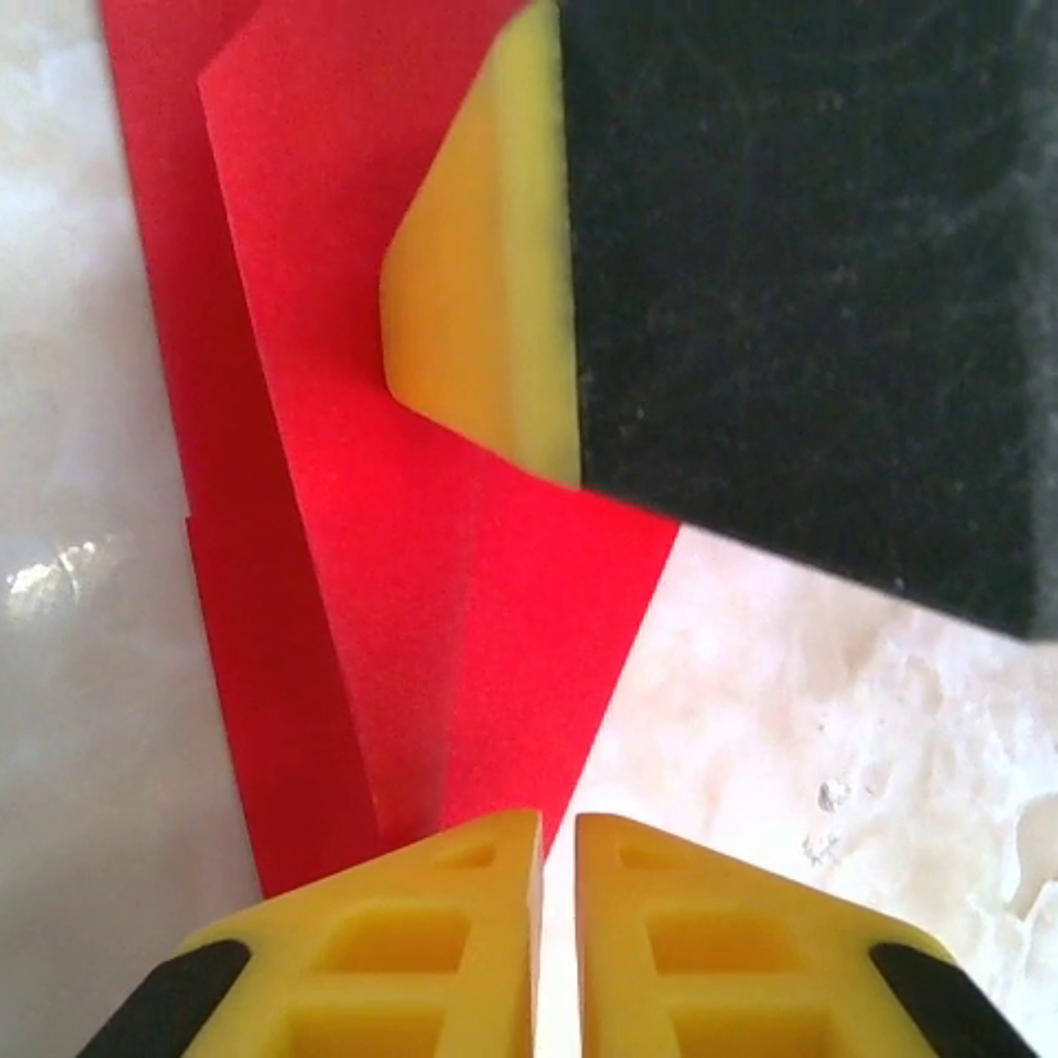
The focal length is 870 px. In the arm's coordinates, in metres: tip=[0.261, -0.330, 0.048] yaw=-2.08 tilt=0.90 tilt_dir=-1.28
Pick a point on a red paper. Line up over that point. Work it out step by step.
Red paper: at (419, 693)
Spot straight below the gripper: (399, 811)
Error right in the picture ≈ -0.002 m
Error up in the picture ≈ 0.016 m
Picture right, in the arm's axes = (cos(yaw), sin(yaw)) = (cos(-2.08), sin(-2.08)) = (-0.487, -0.873)
Picture up, in the arm's axes = (-sin(yaw), cos(yaw)) = (0.873, -0.487)
Move = error right × picture right + error up × picture up = -0.002 × (-0.487, -0.873) + 0.016 × (0.873, -0.487) = (0.015, -0.006) m
New position = tip + move = (0.261, -0.330) + (0.015, -0.006) = (0.276, -0.336) m
Distance to move = √(0.015² + (-0.006)²) = 0.016 m
Already lined up (within 0.02 m)? 0.016 < 0.02, so yes
